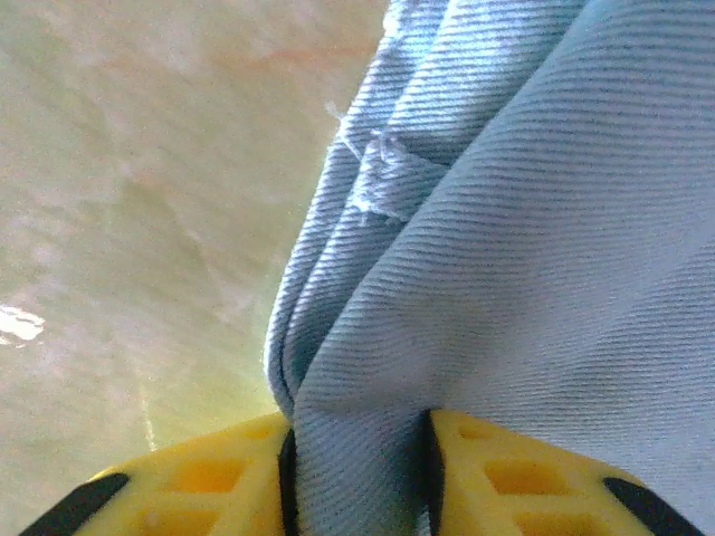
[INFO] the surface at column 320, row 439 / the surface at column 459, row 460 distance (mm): 27
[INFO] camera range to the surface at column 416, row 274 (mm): 83
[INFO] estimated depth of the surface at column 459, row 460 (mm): 68
